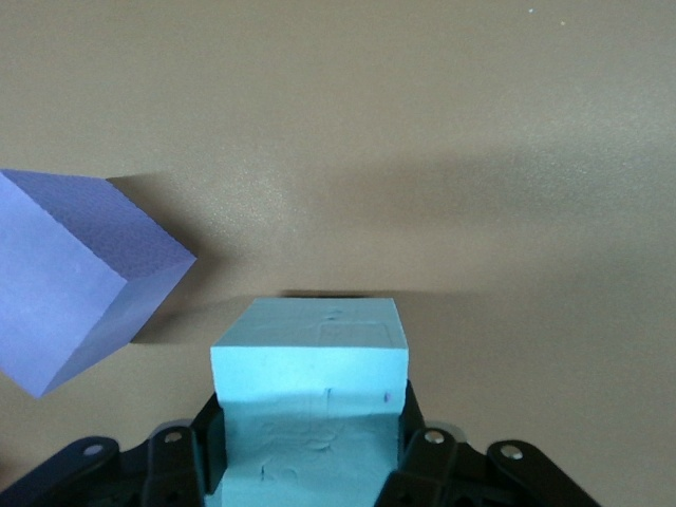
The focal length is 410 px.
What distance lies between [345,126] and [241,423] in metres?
0.13

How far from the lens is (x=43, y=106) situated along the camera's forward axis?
0.640ft

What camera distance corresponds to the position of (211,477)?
0.12m

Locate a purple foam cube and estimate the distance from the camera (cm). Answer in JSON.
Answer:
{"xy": [79, 279], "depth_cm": 14.4}

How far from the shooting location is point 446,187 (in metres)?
0.19

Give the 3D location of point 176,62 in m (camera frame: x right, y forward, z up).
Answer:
(-0.076, 0.188, 0.090)

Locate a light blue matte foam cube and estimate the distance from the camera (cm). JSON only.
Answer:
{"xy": [308, 364], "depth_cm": 12.7}

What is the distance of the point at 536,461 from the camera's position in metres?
0.10

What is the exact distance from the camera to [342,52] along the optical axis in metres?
0.18

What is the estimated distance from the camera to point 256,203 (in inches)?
7.68

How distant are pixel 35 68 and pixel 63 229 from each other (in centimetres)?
10.6

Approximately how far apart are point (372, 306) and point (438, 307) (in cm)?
4.4

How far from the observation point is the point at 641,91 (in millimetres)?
177

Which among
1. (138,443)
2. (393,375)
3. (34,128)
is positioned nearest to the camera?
(393,375)

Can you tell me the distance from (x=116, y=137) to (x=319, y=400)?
0.16 metres

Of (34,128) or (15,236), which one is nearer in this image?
(15,236)

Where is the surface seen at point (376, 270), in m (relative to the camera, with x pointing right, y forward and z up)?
(0.017, 0.196, -0.006)

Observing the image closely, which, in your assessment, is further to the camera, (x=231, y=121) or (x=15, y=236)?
(x=231, y=121)

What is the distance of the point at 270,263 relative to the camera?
0.20 m
